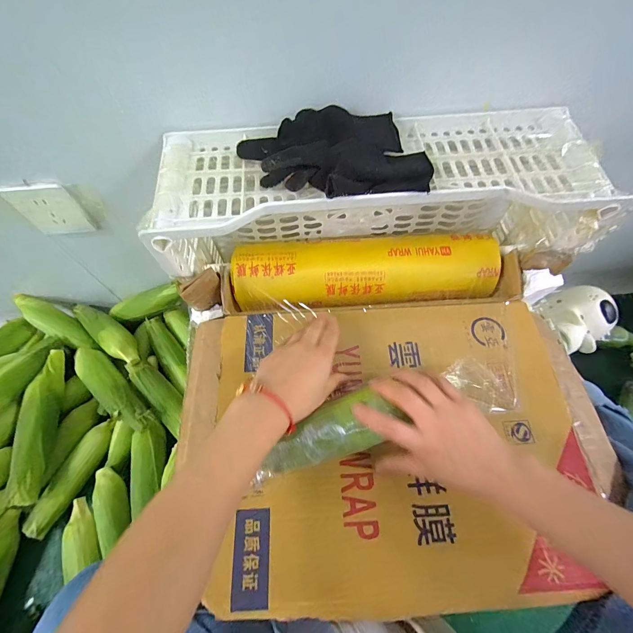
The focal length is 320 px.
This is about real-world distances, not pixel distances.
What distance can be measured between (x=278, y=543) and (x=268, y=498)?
0.043 meters

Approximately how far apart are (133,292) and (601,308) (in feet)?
3.215

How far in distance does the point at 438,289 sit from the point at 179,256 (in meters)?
0.372

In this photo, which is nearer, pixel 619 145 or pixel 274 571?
pixel 274 571

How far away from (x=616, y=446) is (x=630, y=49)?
5.278ft

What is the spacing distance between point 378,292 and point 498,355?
0.185 meters

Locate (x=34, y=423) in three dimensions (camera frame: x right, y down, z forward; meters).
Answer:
(-0.509, 0.193, 0.572)

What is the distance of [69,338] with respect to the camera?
0.674 meters

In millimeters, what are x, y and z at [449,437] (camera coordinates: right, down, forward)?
(127, 115, 303)

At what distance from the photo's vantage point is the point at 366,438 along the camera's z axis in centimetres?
32.3

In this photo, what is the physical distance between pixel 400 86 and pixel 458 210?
1.169 ft

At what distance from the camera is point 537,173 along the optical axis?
372 mm

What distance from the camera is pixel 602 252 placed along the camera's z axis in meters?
0.858

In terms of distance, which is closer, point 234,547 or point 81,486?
point 234,547

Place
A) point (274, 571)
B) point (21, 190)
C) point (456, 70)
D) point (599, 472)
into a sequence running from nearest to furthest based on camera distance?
point (274, 571)
point (599, 472)
point (21, 190)
point (456, 70)

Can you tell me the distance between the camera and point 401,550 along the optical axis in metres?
0.324

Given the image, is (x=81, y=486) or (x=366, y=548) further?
(x=81, y=486)

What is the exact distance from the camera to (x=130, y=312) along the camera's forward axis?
72.4 cm

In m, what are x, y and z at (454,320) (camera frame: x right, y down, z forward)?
(0.191, 0.005, 0.439)

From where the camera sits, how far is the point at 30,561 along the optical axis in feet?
1.818

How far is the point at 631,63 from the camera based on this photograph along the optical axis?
1.172 metres

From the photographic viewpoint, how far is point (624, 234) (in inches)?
31.44

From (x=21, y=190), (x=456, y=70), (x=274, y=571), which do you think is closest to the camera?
(x=274, y=571)
